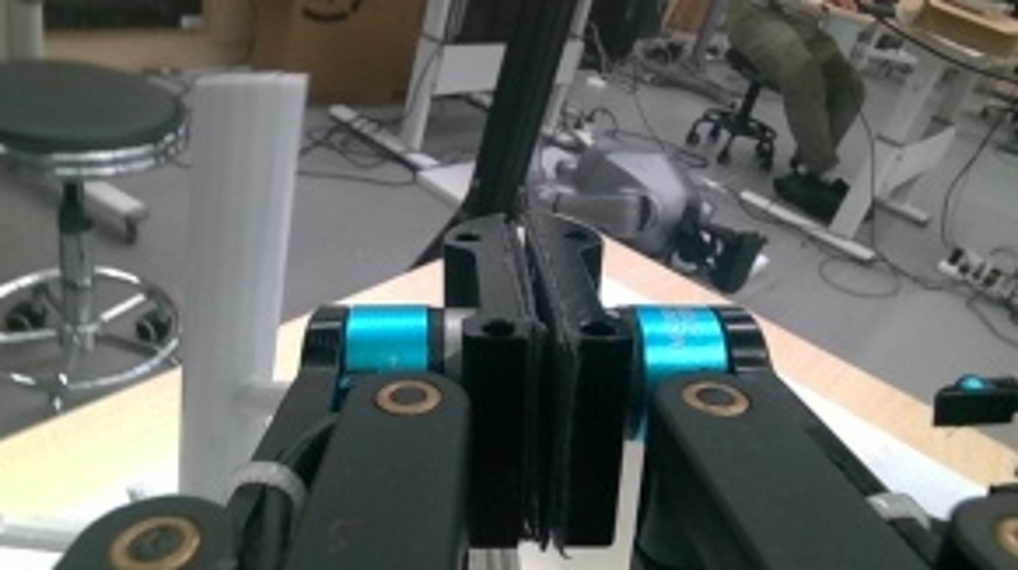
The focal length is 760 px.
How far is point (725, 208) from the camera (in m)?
2.919
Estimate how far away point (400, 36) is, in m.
2.755
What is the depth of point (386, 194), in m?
2.260
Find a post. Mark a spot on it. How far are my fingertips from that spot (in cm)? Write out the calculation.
Where the fingertips would meet: at (513, 326), depth ≈ 11.4 cm
Post: at (239, 260), depth ≈ 14.5 cm
Ahead = object depth - fingertip depth = 14.5 - 11.4 = 3.1 cm
Right of the fingertips ≈ -4.9 cm
Down from the fingertips ≈ -1.1 cm
Total distance = √(ahead² + right² + down²) = √(3.1² + (-4.9)² + (-1.1)²) = 5.9 cm
